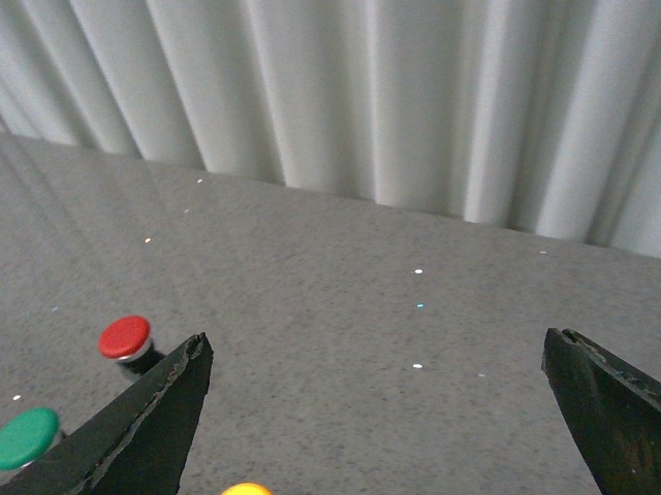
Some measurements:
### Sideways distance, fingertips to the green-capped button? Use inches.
7.8 inches left

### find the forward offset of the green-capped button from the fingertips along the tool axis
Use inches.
3.4 inches

